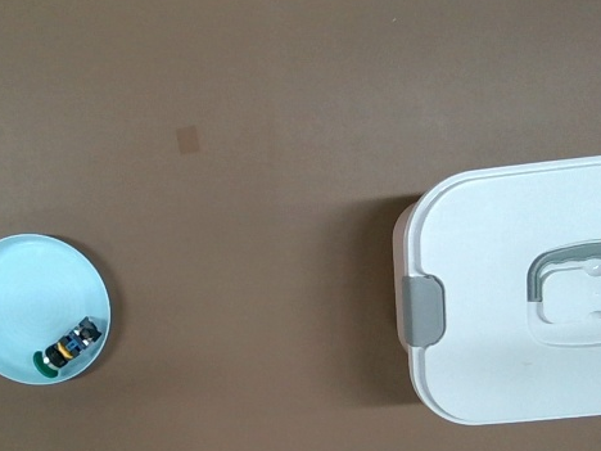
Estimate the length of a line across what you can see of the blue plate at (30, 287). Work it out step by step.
True size ≈ 18.2 cm
Edge pixels: (34, 234), (34, 383)
Size in the image = 383 - 234 = 149 px
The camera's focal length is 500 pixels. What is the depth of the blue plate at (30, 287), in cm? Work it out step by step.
Distance from the camera = focal length * true size / size in the image = 500 * 18.2 / 149 = 61.1 cm
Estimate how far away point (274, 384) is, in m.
0.621
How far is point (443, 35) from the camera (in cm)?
55.0
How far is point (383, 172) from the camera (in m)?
0.576
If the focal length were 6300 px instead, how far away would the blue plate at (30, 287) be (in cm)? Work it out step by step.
Distance from the camera = focal length * true size / size in the image = 6300 * 18.2 / 149 = 769.5 cm
